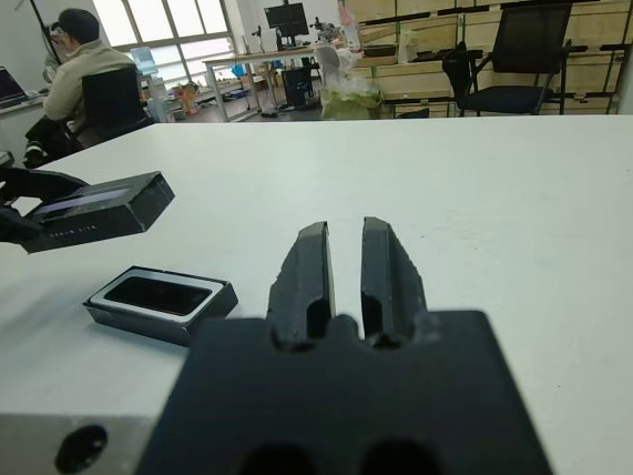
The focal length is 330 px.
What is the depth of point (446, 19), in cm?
241.4
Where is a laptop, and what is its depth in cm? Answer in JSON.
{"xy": [3, 92], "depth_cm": 211.2}
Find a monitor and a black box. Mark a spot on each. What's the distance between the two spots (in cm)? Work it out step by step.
Monitor: pixel (287, 18), depth ≈ 353.0 cm
Black box: pixel (122, 206), depth ≈ 25.3 cm
Gap across the image ≈ 242.9 cm
Depth gap = 353.0 - 25.3 = 327.7 cm
Distance = √(gap across the image² + depth gap²) = √(242.9² + 327.7²) = 407.9 cm
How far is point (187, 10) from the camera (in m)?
4.177
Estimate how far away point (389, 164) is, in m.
0.495
